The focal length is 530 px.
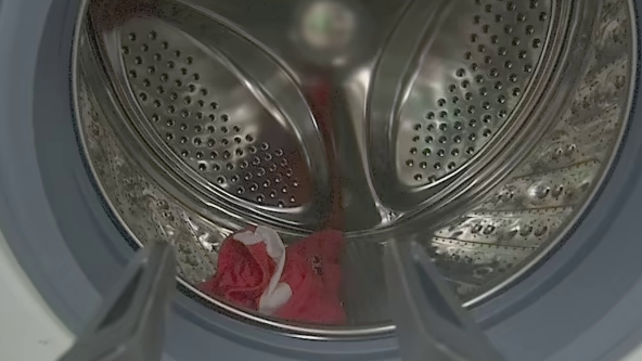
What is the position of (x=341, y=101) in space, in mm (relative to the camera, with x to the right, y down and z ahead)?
(21, -88, 612)

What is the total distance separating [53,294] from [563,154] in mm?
490

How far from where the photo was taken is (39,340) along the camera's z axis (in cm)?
27.3

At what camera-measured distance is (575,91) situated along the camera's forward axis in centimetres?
58.1

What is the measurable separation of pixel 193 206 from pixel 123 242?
0.297 metres

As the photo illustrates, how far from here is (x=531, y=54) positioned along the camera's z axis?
2.021 feet

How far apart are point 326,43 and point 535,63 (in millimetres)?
236

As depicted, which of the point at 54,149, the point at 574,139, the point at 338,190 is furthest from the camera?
the point at 338,190

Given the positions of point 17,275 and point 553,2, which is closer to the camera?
point 17,275

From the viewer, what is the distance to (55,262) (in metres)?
0.252

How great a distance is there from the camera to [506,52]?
61.0 cm

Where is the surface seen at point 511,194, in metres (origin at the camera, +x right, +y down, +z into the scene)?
(0.210, 0.017, 0.604)

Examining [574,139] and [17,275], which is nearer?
[17,275]

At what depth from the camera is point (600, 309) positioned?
274 millimetres

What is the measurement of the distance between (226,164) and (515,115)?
1.125ft

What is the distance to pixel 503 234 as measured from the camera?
1.876 feet

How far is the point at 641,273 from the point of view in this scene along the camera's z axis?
0.856ft

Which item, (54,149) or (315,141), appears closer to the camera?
(54,149)

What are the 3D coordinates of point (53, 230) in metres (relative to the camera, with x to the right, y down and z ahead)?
(-0.127, 0.024, 0.245)

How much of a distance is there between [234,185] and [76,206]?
1.275ft

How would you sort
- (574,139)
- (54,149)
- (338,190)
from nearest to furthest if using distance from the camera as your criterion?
1. (54,149)
2. (574,139)
3. (338,190)

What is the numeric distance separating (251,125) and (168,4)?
0.510 feet

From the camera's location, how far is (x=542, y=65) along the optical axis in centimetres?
61.8
